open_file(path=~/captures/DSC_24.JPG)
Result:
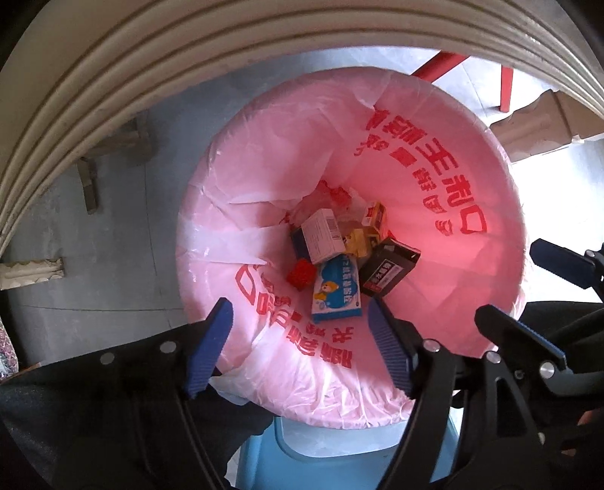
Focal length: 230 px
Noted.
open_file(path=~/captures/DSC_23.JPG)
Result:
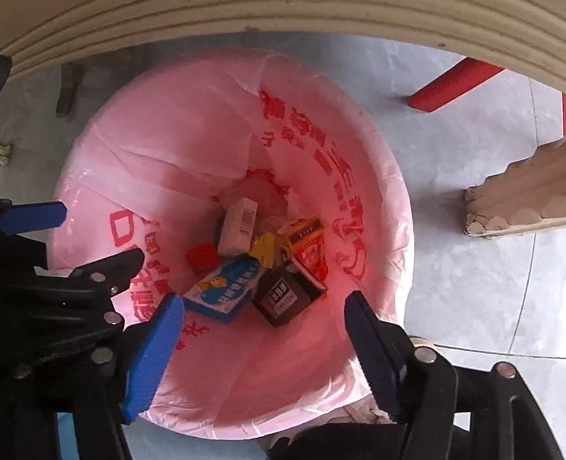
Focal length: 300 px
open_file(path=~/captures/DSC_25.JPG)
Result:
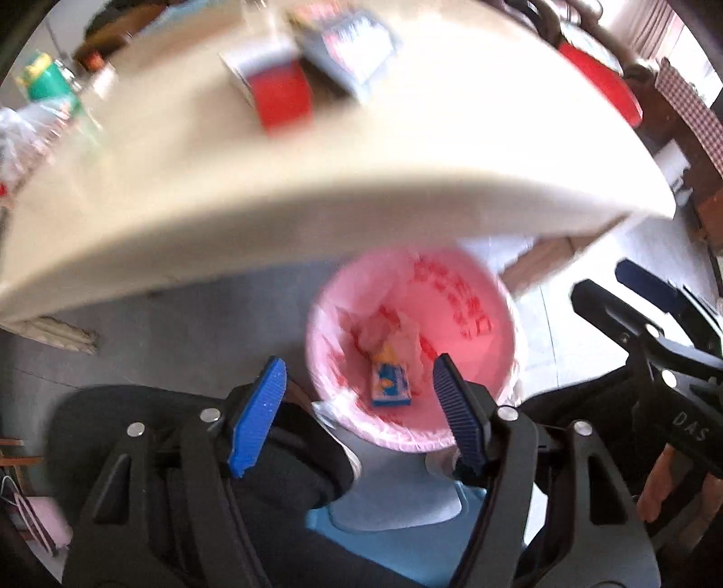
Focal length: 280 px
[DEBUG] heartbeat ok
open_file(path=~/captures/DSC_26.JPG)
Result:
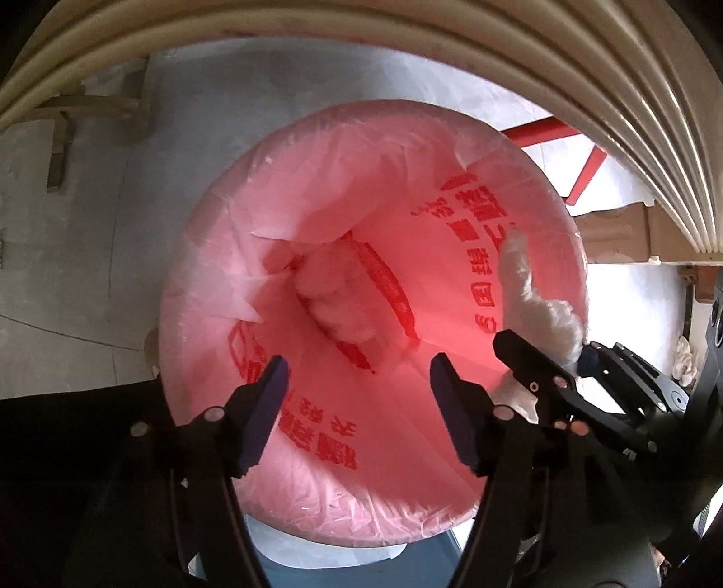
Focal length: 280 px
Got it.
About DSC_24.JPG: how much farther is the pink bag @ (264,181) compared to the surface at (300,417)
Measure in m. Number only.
0.061
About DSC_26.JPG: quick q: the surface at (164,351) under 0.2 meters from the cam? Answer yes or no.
Yes.
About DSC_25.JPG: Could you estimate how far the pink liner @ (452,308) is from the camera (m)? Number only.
0.421
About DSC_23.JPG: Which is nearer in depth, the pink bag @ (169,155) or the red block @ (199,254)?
pink bag
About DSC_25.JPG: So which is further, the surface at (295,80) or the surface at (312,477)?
surface at (312,477)
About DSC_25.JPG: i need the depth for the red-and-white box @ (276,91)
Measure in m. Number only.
0.116
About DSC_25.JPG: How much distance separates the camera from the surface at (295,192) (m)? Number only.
0.133
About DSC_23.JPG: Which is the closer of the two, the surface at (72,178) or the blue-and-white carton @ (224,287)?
surface at (72,178)
